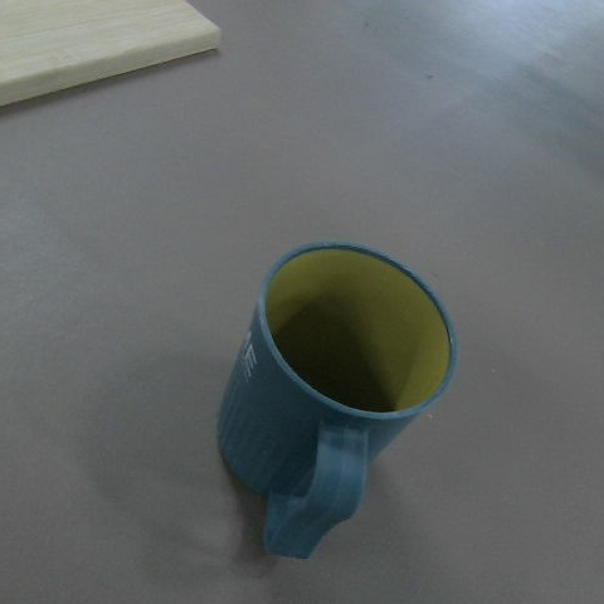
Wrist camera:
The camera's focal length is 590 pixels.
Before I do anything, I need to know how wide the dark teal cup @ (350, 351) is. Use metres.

Somewhere near 0.065 m.

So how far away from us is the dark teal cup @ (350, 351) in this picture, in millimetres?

About 278 mm from the camera.

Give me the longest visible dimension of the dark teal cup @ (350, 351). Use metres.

Roughly 0.116 m at its longest.

